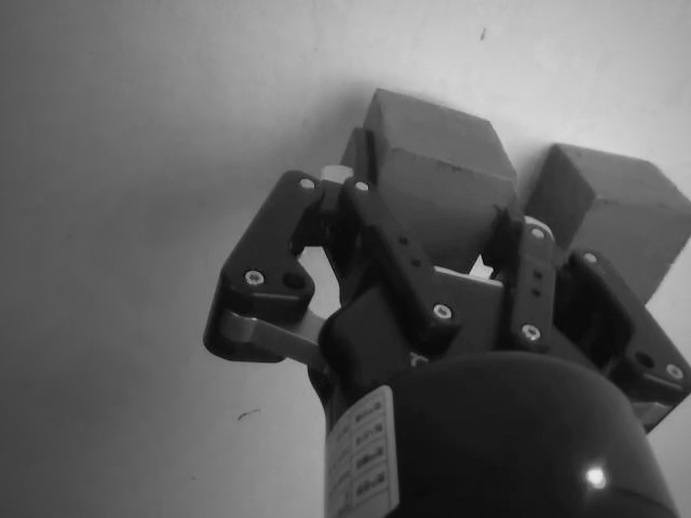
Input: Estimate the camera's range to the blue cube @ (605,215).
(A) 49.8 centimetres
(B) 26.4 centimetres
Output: (B) 26.4 centimetres
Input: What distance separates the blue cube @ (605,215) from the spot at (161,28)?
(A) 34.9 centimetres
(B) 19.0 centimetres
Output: (B) 19.0 centimetres
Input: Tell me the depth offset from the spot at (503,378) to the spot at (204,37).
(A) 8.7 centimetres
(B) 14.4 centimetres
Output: (B) 14.4 centimetres
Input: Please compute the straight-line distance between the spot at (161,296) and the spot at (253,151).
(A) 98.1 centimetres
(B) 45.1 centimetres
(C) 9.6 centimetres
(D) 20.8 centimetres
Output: (C) 9.6 centimetres
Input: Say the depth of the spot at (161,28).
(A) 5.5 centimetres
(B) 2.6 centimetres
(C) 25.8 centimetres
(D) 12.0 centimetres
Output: (C) 25.8 centimetres
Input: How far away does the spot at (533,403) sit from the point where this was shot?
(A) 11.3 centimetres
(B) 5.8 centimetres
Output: (A) 11.3 centimetres
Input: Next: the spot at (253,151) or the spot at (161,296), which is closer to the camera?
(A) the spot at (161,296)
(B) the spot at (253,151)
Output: (B) the spot at (253,151)
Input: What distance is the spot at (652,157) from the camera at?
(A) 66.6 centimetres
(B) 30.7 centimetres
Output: (B) 30.7 centimetres
